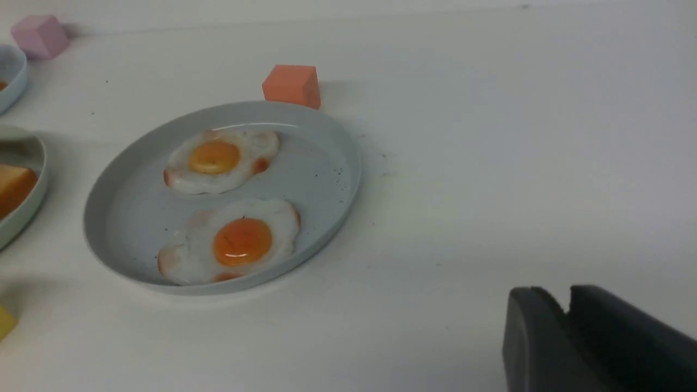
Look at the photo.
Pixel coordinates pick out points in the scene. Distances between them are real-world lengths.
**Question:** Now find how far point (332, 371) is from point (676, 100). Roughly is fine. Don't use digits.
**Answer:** Fourteen inches

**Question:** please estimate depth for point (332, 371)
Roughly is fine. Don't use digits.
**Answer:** Ten inches

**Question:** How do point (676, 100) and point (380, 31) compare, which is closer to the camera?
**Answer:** Point (676, 100)

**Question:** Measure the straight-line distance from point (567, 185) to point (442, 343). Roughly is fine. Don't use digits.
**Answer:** Six inches

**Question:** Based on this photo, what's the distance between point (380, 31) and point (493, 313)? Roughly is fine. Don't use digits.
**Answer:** Fourteen inches

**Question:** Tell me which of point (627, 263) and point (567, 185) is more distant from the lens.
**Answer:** Point (567, 185)

